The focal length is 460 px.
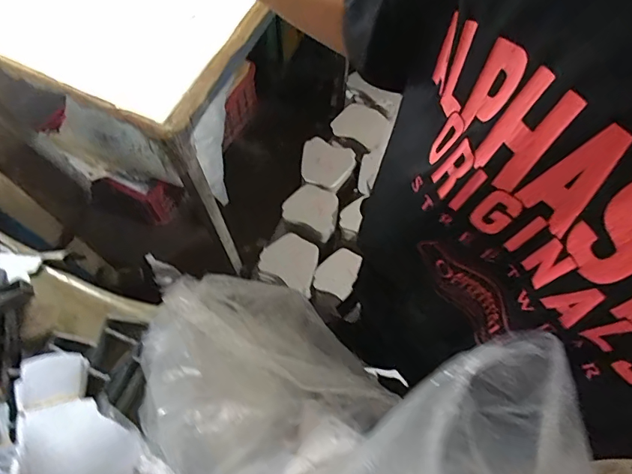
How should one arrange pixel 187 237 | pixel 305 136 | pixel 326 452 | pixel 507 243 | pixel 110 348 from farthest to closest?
pixel 305 136
pixel 187 237
pixel 110 348
pixel 326 452
pixel 507 243

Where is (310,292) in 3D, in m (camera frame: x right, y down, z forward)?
(-0.015, 0.152, 1.256)

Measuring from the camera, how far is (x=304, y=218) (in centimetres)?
130.7

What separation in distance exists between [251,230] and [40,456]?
4.035ft

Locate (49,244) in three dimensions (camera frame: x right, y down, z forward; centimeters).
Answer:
(-58.0, 1.6, 99.6)

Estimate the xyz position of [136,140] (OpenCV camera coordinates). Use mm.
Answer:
(-480, -257, 1220)

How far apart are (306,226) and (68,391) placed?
0.863 metres

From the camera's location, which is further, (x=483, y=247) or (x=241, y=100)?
(x=241, y=100)

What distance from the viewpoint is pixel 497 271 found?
0.301 m

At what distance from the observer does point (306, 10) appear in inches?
18.97

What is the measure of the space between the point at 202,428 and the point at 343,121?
1094 millimetres

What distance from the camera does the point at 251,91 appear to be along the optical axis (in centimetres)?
164.3

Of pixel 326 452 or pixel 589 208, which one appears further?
pixel 326 452

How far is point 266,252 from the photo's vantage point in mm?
1273

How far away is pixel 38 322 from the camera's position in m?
0.627

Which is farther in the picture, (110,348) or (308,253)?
(308,253)

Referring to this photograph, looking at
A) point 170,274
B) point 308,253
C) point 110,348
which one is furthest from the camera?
point 170,274

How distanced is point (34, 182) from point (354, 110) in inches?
39.22

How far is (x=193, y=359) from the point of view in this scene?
488 millimetres

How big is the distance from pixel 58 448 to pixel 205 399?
16.0cm

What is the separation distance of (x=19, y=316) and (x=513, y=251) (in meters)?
0.631

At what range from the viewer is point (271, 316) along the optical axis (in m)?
0.543

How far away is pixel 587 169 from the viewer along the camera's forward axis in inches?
8.63
